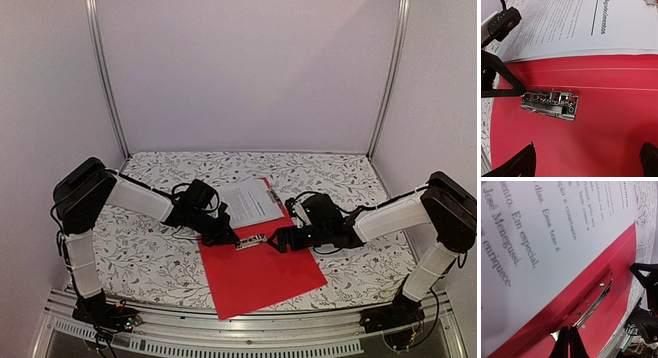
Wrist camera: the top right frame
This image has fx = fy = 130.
How much reach is still needed along the approach axis to get level with the metal clip near (551, 105), in centimetres? Digits only.
5.9
What side-to-side motion aligns the claw with the folder near (616, 121), in centimetres?
2.6 right
Looking down from my wrist, is the metal clip near (551, 105) off to my left? Answer yes or no.
yes
how far in front of the tool tip is the folder near (616, 121), along the approach
Report lengths in centimetres. Digits only.
2.7
